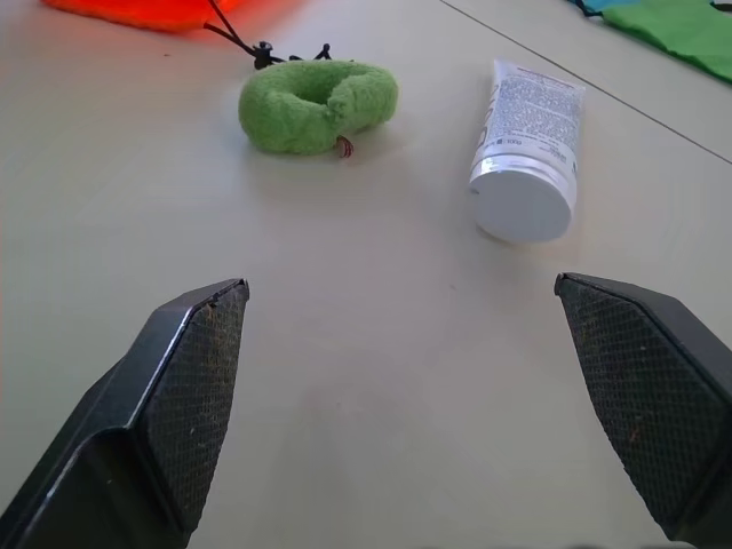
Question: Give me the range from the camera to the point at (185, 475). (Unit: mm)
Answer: 65 mm.

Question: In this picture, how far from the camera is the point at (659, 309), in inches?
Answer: 2.8 in.

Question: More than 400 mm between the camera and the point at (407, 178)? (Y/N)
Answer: N.

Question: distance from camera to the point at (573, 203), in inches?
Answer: 6.9 in.

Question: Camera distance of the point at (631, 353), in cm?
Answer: 7.4 cm.

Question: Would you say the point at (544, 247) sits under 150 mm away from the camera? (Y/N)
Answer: N.

